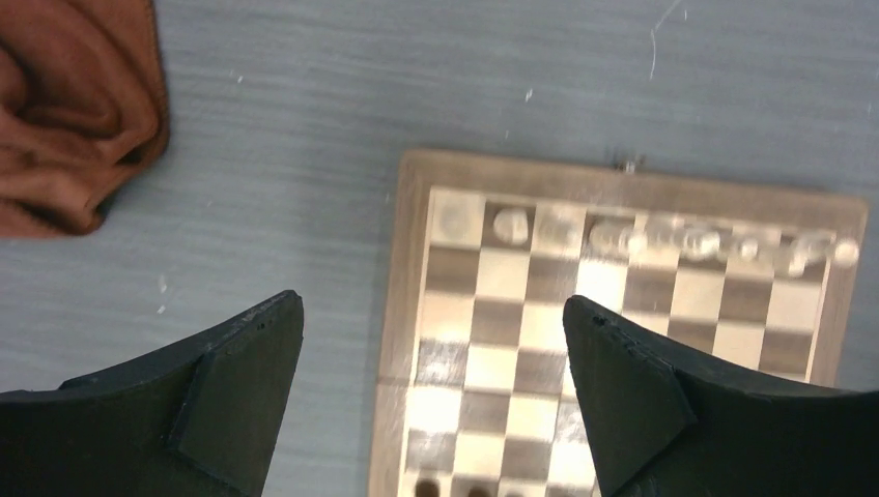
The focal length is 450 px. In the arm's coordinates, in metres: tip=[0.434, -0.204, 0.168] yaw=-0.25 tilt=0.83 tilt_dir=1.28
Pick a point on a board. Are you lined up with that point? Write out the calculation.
Board: at (480, 429)
Spot straight below the gripper: (427, 272)
Offset right in the picture: about 0.033 m
Offset up in the picture: about -0.101 m
Picture right, in the arm's axes = (cos(yaw), sin(yaw)) = (cos(-0.25), sin(-0.25)) = (0.969, -0.247)
Picture up, in the arm's axes = (-sin(yaw), cos(yaw)) = (0.247, 0.969)
Move = offset right * picture right + offset up * picture up = 0.033 * (0.969, -0.247) + (-0.101) * (0.247, 0.969) = (0.007, -0.106) m
Goal = tip + move = (0.434, -0.204) + (0.007, -0.106) = (0.441, -0.310) m
Length of the move = sqrt(0.007^2 + (-0.106)^2) = 0.106 m
Lined up (within 0.02 m)? 0.106 >= 0.02, so no
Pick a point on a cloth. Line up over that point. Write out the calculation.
Cloth: at (83, 95)
Spot straight below the gripper: (427, 272)
Offset right in the picture: about -0.210 m
Offset up in the picture: about 0.110 m
Picture right, in the arm's axes = (cos(yaw), sin(yaw)) = (cos(-0.25), sin(-0.25)) = (0.969, -0.247)
Picture up, in the arm's axes = (-sin(yaw), cos(yaw)) = (0.247, 0.969)
Move = offset right * picture right + offset up * picture up = -0.210 * (0.969, -0.247) + 0.110 * (0.247, 0.969) = (-0.176, 0.158) m
Goal = tip + move = (0.434, -0.204) + (-0.176, 0.158) = (0.258, -0.046) m
Length of the move = sqrt((-0.176)^2 + 0.158^2) = 0.237 m
Lined up to begin with (within 0.02 m)? 0.237 >= 0.02, so no
